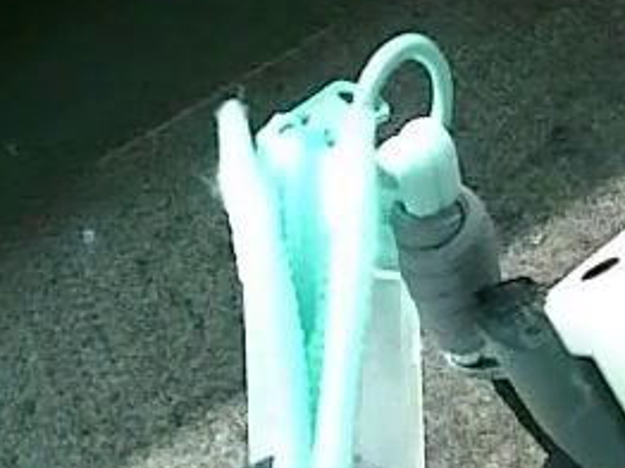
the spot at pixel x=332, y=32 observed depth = 0.326 meters
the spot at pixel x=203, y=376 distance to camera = 0.291 meters
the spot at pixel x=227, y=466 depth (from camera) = 0.280 meters
